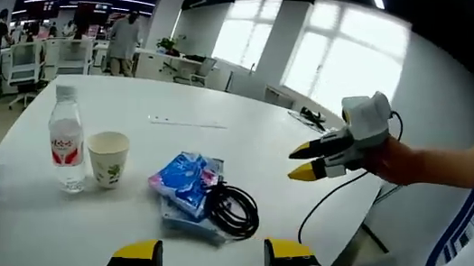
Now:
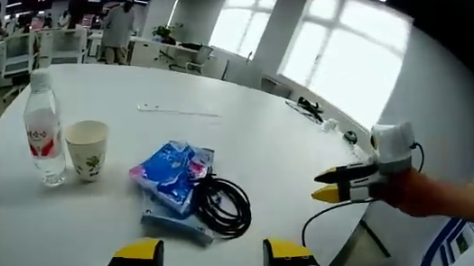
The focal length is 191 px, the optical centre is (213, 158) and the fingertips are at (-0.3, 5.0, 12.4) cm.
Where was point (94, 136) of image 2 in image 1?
[116, 146]
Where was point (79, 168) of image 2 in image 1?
[99, 175]
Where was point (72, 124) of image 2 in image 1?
[94, 135]
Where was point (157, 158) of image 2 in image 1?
[172, 167]
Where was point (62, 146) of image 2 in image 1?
[84, 155]
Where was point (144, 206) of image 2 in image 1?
[162, 211]
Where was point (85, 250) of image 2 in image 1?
[100, 251]
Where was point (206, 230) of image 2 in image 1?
[219, 232]
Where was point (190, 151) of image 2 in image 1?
[202, 160]
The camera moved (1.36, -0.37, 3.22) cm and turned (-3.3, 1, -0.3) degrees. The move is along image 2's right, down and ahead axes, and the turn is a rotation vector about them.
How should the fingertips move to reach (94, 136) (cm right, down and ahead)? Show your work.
Same point in image 1: (116, 146)
Lens distortion: too large to triangulate
Depth by eye ≈ 26.1 cm
Right of the camera ≈ -19.0 cm
Down from the camera ≈ -3.4 cm
From the fingertips = (right, down, depth) - fingertips = (-19.0, -3.4, 26.1) - (-0.3, 5.0, 12.4) = (-18.7, -8.4, 13.7) cm
Between the fingers? no
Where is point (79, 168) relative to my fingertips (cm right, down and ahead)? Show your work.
Same point in image 1: (99, 175)
Lens distortion: too large to triangulate
Depth by eye ≈ 23.7 cm
Right of the camera ≈ -20.4 cm
Down from the camera ≈ 1.5 cm
From the fingertips = (right, down, depth) - fingertips = (-20.4, 1.5, 23.7) - (-0.3, 5.0, 12.4) = (-20.1, -3.5, 11.3) cm
Between the fingers? no
